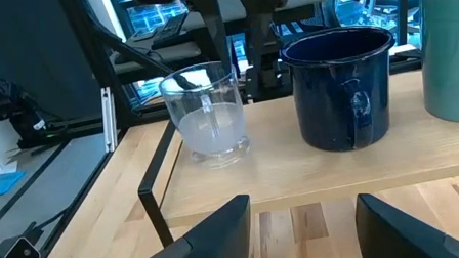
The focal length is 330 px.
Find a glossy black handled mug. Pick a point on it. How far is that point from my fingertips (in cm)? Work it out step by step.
Where the fingertips would meet: at (306, 207), depth ≈ 10.9 cm
Glossy black handled mug: at (355, 125), depth ≈ 27.5 cm
Ahead = object depth − fingertip depth = 27.5 − 10.9 = 16.6 cm
Right of the fingertips ≈ 5.6 cm
Down from the fingertips ≈ -4.0 cm
Total distance = √(ahead² + right² + down²) = √(16.6² + 5.6² + (-4.0)²) = 18.0 cm
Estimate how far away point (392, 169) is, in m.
0.278
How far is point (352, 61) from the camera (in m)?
0.257
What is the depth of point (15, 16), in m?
2.415
